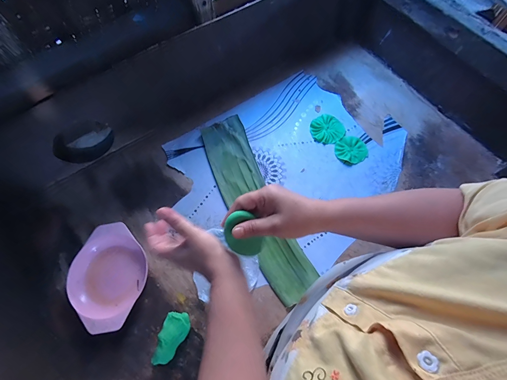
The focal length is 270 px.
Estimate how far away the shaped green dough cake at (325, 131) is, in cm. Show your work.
Endpoints: (309, 129), (345, 129)
Physical size ≈ 8.4 cm
Apparent size = 345 - 309 = 36 px
Distance from the camera = focal length · physical size / apparent size = 270 · 8.4 / 36 = 63.0 cm
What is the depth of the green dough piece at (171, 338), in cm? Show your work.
Endpoints: (182, 312), (159, 364)
Physical size ≈ 9.8 cm
Apparent size = √((182 - 159)² + (364 - 312)²) = 57 px
Distance from the camera = focal length · physical size / apparent size = 270 · 9.8 / 57 = 46.4 cm
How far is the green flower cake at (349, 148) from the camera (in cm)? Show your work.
Endpoints: (334, 150), (368, 150)
Physical size ≈ 7.6 cm
Apparent size = 368 - 334 = 34 px
Distance from the camera = focal length · physical size / apparent size = 270 · 7.6 / 34 = 60.4 cm
